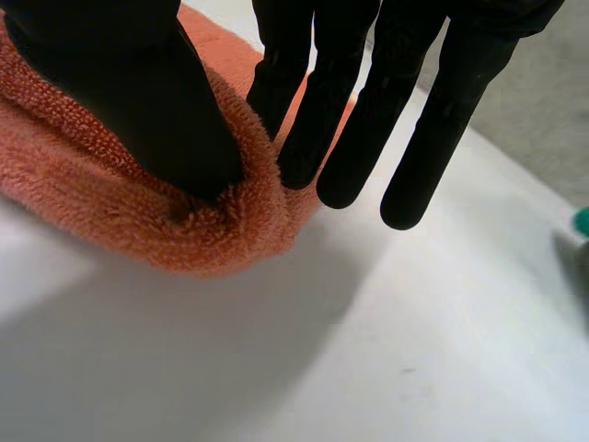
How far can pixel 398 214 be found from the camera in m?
0.123

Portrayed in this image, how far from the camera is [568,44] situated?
520mm

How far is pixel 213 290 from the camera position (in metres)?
0.128

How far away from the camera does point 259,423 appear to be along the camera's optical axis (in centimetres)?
10.5

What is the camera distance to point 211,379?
4.20 inches

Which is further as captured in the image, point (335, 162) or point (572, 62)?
point (572, 62)

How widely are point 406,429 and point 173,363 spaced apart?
0.279 feet

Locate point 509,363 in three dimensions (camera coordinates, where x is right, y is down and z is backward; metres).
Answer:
(0.112, 0.075, -0.185)

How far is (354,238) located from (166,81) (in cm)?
14.5

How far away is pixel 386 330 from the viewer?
158 millimetres

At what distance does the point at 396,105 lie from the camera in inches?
5.01

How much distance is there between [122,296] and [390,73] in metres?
0.114

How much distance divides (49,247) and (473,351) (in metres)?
0.186

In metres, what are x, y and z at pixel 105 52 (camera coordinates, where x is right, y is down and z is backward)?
(-0.032, -0.029, -0.062)

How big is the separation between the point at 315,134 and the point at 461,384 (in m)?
0.125

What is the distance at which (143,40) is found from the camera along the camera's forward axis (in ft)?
0.206

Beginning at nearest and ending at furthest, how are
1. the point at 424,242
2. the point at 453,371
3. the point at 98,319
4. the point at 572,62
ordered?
the point at 98,319, the point at 453,371, the point at 424,242, the point at 572,62

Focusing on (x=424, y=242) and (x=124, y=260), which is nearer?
(x=124, y=260)

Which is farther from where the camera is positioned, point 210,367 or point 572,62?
point 572,62

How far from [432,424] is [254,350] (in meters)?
0.075

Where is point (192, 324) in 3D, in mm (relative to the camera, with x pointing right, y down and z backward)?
(-32, 34, -116)

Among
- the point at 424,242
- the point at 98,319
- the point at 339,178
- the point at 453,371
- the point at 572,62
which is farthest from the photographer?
the point at 572,62

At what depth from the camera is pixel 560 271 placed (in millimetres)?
313
